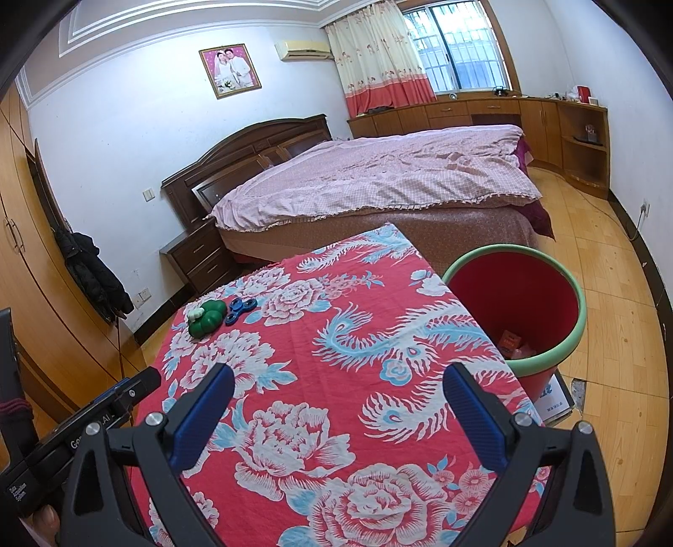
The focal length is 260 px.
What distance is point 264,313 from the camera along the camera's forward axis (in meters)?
0.435

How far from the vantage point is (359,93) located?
2744mm

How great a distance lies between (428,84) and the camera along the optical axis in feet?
7.455

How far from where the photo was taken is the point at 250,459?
0.741 ft

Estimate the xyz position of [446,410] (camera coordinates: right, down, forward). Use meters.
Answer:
(0.101, 0.110, 0.207)

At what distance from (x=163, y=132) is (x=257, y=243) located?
1408mm

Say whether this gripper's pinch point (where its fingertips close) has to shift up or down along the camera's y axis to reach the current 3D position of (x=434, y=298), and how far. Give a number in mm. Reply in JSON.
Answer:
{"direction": "up", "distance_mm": 28}

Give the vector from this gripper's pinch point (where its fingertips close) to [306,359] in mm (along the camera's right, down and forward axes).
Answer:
(-41, 49, 191)

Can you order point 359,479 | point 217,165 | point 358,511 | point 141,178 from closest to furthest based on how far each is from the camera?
point 358,511 → point 359,479 → point 141,178 → point 217,165

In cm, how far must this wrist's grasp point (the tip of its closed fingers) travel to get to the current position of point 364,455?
13.5

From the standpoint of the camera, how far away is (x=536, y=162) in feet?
6.033

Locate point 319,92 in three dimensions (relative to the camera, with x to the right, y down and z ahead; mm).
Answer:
(-234, -2549, 2563)

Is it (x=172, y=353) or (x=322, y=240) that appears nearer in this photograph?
(x=172, y=353)

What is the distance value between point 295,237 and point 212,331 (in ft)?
2.900

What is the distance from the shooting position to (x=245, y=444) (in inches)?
9.59

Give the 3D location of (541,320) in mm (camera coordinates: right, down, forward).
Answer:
(390, 55, 379)

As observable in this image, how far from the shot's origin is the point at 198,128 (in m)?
1.696

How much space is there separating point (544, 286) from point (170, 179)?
2324 mm

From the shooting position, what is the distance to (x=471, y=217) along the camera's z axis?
67.9 cm

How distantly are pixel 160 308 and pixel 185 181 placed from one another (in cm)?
107.3

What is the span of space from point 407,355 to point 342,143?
105.91 inches

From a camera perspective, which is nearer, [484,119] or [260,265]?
[260,265]

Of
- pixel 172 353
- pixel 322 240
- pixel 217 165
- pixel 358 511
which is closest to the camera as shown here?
pixel 358 511

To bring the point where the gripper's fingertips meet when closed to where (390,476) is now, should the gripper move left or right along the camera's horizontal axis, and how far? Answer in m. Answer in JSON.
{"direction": "right", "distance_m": 0.044}

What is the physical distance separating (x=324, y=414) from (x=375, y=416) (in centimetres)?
5.5

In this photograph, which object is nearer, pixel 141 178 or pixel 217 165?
pixel 141 178

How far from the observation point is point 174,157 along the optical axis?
162.1cm
